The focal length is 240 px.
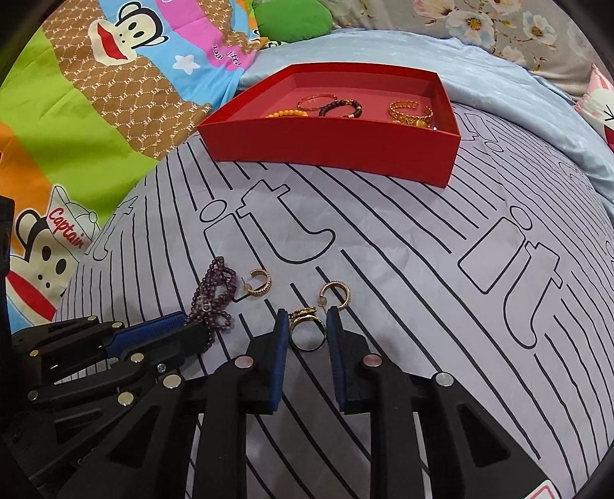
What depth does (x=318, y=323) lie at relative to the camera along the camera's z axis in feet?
0.41

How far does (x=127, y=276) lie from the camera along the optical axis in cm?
16.8

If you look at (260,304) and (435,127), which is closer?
(260,304)

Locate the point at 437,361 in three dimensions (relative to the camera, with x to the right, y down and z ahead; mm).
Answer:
(67, 54, 103)

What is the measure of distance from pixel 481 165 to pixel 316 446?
261 mm

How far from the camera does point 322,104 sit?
280 millimetres

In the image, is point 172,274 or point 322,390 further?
point 172,274

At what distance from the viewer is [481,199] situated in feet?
0.50

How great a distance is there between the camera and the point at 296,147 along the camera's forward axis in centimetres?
18.6

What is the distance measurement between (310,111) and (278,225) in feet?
0.65

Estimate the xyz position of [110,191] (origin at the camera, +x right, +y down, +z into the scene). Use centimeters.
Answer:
(-29.5, -10.0, 25.3)

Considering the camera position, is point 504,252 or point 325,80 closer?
point 504,252

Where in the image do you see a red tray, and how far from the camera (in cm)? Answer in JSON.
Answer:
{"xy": [345, 138], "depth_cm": 16.2}

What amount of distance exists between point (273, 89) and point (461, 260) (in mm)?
332

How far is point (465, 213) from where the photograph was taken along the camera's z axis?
14.7cm

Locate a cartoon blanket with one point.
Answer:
(77, 115)

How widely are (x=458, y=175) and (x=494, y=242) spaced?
0.07 m

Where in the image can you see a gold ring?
(306,330)

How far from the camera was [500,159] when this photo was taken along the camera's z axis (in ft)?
0.58

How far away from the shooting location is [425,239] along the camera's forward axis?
0.14m
